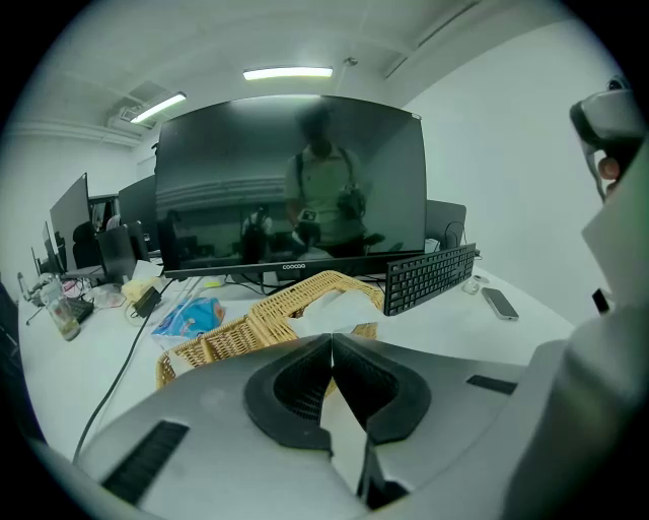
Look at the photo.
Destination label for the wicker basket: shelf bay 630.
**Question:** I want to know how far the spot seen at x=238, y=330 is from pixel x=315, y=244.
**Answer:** 0.197 metres

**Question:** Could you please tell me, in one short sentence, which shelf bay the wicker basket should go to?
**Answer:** The wicker basket should go to shelf bay 630.

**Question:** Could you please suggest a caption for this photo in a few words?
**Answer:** Gripper above a cluttered white office desk

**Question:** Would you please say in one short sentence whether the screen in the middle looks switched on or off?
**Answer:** The screen in the middle looks switched off.

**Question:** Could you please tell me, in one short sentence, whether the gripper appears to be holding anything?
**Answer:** The gripper does not appear to be holding anything.

